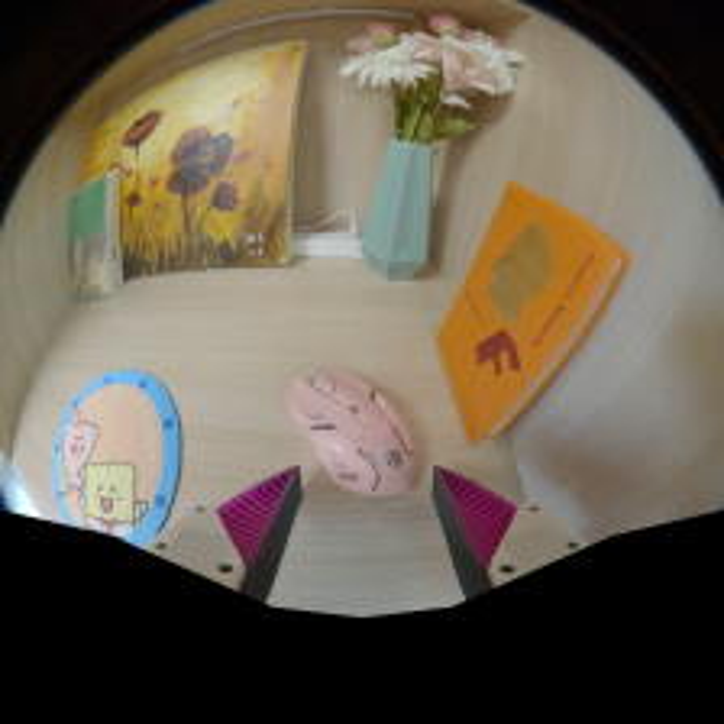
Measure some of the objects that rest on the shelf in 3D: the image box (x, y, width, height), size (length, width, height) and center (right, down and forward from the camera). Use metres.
1. pink computer mouse: [288, 368, 129, 130], [0.114, 0.060, 0.040], [-0.008, 0.053, 0.205] m

